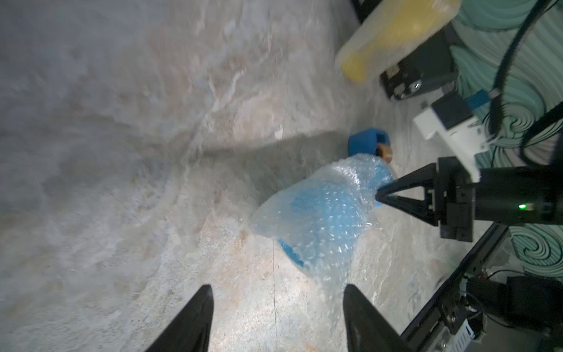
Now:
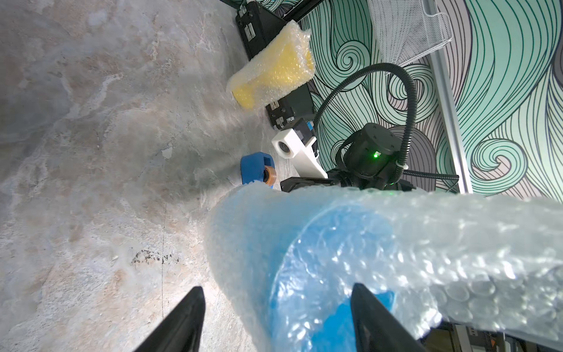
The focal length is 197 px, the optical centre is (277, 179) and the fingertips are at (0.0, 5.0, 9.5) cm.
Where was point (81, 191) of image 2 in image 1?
[220, 165]
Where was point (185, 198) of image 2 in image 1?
[292, 176]
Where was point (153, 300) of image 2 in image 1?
[267, 262]
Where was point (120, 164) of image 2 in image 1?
[244, 145]
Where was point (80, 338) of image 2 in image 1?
[220, 274]
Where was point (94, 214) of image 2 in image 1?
[228, 184]
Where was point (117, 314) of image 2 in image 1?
[242, 264]
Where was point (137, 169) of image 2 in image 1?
[256, 149]
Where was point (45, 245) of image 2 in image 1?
[201, 203]
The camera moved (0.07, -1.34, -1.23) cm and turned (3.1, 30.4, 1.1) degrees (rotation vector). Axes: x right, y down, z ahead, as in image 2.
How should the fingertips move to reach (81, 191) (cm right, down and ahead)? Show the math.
Match in image 1: (220, 165)
Lens distortion: small, but non-square pixels can throw off triangulation
Estimated depth ≈ 21.6 cm
Right of the camera = (x - centre x) · depth / focal length = (81 - 277) · 21.6 / 197 = -21.5 cm
Down from the camera = (y - centre y) · depth / focal length = (191 - 179) · 21.6 / 197 = 1.3 cm
From the fingertips = (right, down, depth) - fingertips = (-21.5, 1.3, 21.6) - (0.0, 5.0, 9.5) = (-21.5, -3.7, 12.1) cm
If I closed now, would that point be between the fingertips? no
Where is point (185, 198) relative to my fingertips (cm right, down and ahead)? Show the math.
Match in image 1: (292, 176)
Lens distortion: small, but non-square pixels can throw off triangulation
Estimated depth ≈ 30.4 cm
Right of the camera ≈ -14.3 cm
Down from the camera ≈ 2.8 cm
From the fingertips = (right, down, depth) - fingertips = (-14.3, 2.8, 30.4) - (0.0, 5.0, 9.5) = (-14.3, -2.2, 20.9) cm
If I closed now, would that point be between the fingertips? no
